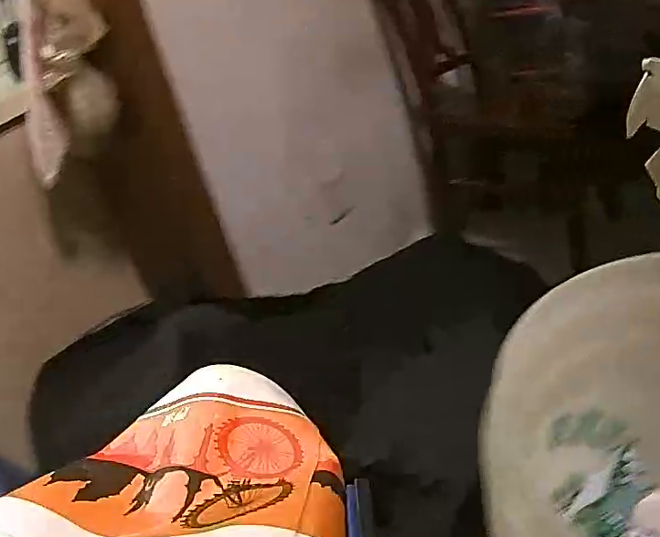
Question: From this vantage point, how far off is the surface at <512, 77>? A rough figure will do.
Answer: 156 centimetres

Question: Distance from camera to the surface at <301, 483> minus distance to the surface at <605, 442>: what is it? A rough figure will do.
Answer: -25 centimetres

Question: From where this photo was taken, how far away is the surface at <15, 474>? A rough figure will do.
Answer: 43 centimetres

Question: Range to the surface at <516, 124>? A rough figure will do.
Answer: 124 centimetres

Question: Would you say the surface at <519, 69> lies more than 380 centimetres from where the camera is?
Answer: no

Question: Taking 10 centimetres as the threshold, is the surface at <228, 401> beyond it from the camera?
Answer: yes

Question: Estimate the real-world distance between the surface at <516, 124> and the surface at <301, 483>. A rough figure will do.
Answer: 127 centimetres

